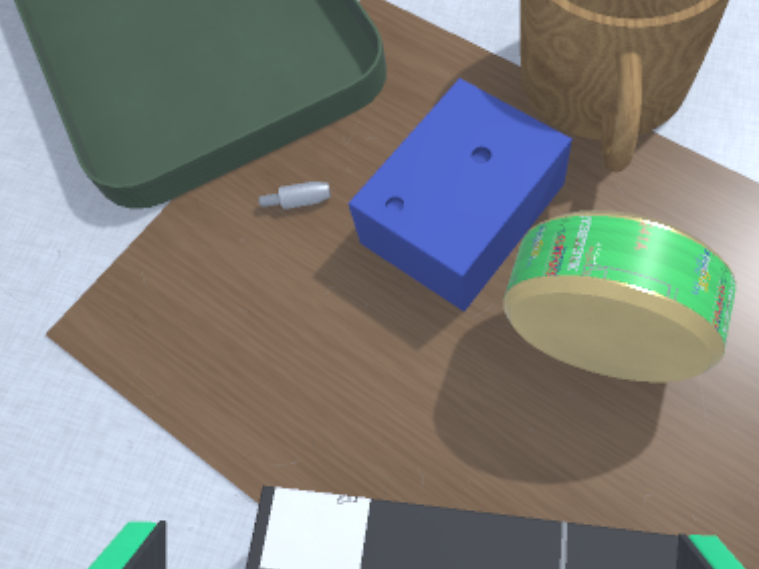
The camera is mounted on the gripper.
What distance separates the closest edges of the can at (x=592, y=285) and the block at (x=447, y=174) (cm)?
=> 1.3 centimetres
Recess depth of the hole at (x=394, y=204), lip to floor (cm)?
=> 0.4 centimetres
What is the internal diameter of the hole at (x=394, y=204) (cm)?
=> 0.8 centimetres
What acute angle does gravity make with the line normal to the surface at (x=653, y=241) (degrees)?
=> 7 degrees
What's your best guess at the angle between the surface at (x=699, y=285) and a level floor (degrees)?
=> 35 degrees
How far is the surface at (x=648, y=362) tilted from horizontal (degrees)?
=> 90 degrees
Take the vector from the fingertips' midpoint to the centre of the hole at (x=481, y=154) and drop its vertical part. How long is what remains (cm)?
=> 19.0 centimetres
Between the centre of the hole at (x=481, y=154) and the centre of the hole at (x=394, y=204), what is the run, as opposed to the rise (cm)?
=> 4.6 centimetres
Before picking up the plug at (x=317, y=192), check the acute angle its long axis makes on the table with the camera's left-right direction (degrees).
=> 7 degrees
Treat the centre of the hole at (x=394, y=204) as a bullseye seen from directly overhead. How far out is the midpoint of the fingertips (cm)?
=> 16.7 centimetres
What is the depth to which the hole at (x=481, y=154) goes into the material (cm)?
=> 0.4 centimetres
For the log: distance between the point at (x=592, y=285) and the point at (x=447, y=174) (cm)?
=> 10.2 centimetres
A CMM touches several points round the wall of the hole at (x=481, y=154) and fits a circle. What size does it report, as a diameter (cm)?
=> 0.9 centimetres
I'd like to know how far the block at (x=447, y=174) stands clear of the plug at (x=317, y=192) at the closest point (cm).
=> 2.7 centimetres
